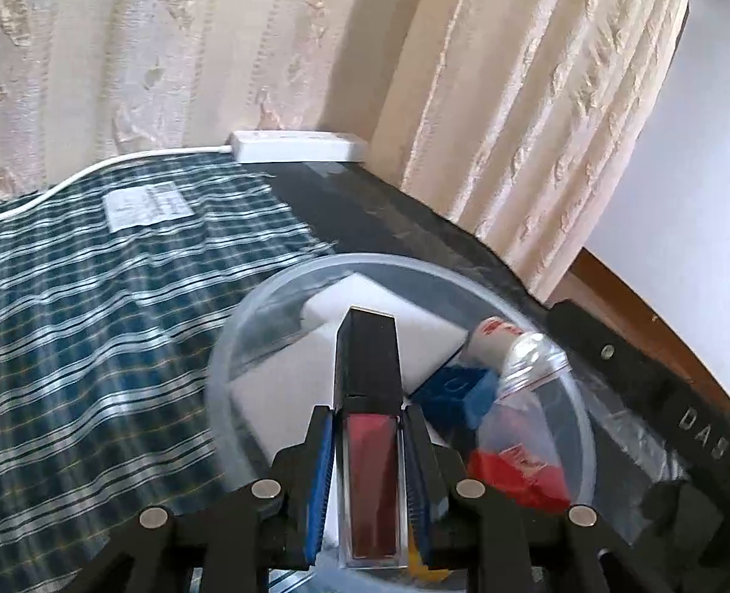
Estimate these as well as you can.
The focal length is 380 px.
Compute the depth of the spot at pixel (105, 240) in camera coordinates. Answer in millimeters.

252

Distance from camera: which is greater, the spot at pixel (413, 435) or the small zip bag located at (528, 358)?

small zip bag located at (528, 358)

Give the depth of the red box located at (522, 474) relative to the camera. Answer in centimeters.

16.2

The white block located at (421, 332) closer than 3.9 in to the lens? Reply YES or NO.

NO.

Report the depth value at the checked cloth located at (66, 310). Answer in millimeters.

192

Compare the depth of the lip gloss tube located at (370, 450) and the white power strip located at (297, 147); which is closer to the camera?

lip gloss tube

